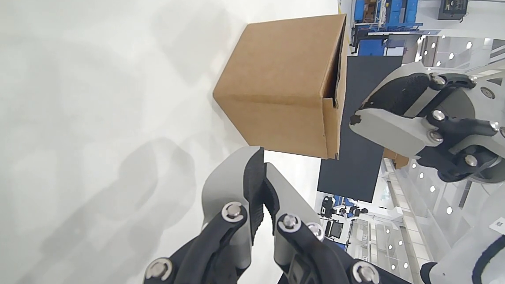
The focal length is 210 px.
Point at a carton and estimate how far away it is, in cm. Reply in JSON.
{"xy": [285, 95], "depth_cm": 13.7}
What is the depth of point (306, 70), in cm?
13.8
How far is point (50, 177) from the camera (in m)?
0.080
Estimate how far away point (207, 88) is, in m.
0.154
